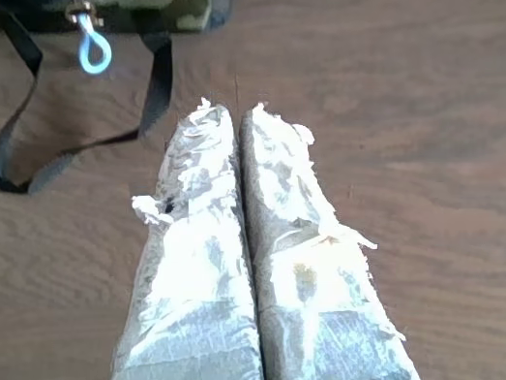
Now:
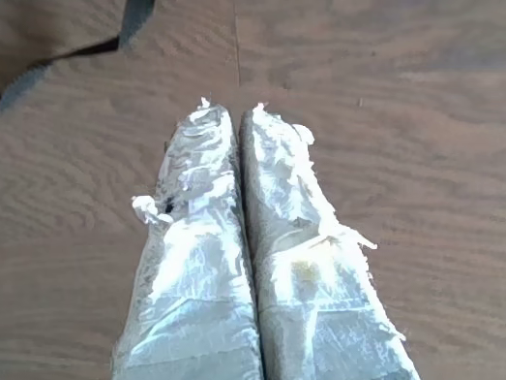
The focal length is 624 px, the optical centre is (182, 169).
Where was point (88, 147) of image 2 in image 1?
[107, 227]
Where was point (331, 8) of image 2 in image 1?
[322, 108]
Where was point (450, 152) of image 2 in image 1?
[433, 233]
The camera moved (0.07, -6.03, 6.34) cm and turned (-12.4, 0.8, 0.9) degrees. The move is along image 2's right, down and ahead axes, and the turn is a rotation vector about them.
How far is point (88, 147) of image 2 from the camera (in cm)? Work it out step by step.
In image 1: (107, 227)
Lens distortion: small
With the camera's turn undone = (107, 227) rotated by (12.4, -0.8, -0.9) degrees = (98, 93)
Shift in y = 93 - 147 = -54 px
Pixels from centre = 93 - 169 = -76 px
Depth = (focal length * move down - pixels from centre * move ahead) / shift = (624 * (-6.03) - (-76) * 6.34) / (-54) = (-3762.72 - (-481.84)) / (-54) = -3280.88 / (-54) = 60.8 cm
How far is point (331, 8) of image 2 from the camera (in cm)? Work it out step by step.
In image 1: (322, 108)
Lens distortion: small
With the camera's turn undone = (322, 108) rotated by (12.4, -0.8, -0.9) degrees = (317, -35)
Shift in y = -35 - 8 = -43 px
Pixels from centre = -35 - 169 = -204 px
Depth = (focal length * move down - pixels from centre * move ahead) / shift = (624 * (-6.03) - (-204) * 6.34) / (-43) = (-3762.72 - (-1293.36)) / (-43) = -2469.36 / (-43) = 57.4 cm
